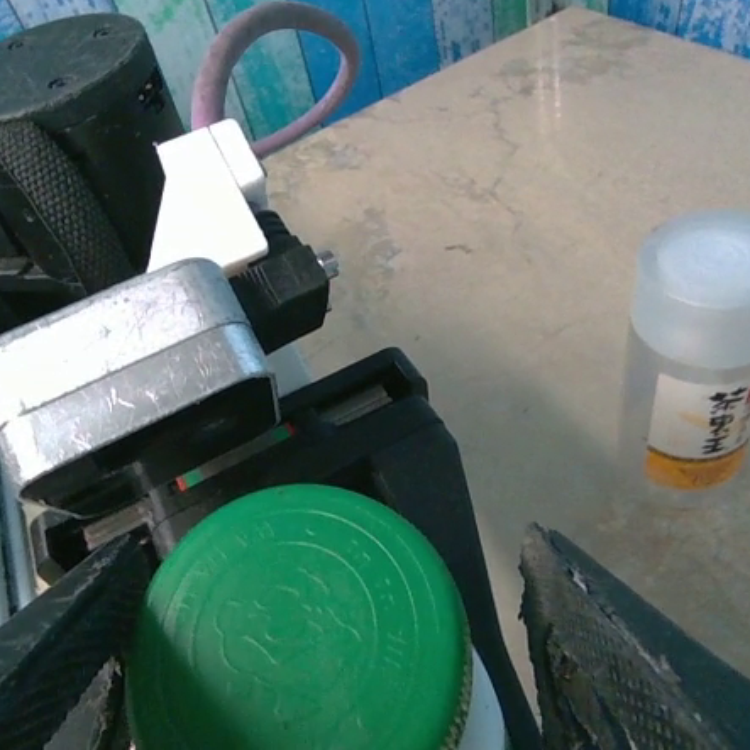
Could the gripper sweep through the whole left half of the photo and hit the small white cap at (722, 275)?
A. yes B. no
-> B
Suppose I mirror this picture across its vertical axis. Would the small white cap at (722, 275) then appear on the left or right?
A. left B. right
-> A
